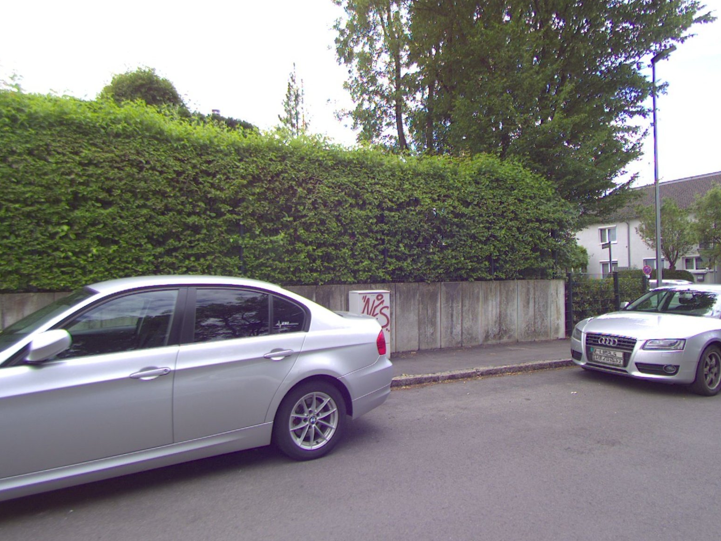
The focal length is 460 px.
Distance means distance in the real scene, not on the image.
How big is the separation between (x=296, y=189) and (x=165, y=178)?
75.9 inches

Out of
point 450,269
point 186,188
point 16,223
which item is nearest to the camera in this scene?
point 16,223

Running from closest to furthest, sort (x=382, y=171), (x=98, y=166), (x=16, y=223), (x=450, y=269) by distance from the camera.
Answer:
(x=16, y=223) → (x=98, y=166) → (x=382, y=171) → (x=450, y=269)

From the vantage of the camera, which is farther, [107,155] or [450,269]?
[450,269]

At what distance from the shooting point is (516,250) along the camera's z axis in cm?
950

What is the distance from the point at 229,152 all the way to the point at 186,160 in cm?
72

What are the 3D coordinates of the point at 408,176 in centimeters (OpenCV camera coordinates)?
(90, -167, 856)

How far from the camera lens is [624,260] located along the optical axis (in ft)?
123

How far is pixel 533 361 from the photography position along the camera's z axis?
7.49 metres

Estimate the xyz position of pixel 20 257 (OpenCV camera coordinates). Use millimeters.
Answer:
(-4027, -153, 5481)

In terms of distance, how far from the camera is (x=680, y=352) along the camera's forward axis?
5815 mm

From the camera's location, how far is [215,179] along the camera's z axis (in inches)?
265

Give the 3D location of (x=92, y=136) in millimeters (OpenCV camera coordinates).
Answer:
(-3486, -1670, 6013)

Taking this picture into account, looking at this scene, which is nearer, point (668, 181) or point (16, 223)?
point (16, 223)

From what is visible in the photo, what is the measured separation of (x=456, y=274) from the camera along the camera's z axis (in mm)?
9167

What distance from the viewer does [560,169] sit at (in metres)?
11.3

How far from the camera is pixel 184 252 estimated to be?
21.9 feet

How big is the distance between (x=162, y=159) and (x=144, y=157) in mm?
222

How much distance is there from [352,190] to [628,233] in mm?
36412

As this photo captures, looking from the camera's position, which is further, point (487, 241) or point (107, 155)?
point (487, 241)

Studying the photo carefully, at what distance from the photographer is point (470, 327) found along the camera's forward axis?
8.95 m

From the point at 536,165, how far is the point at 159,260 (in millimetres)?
8287

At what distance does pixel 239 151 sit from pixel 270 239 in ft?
4.57
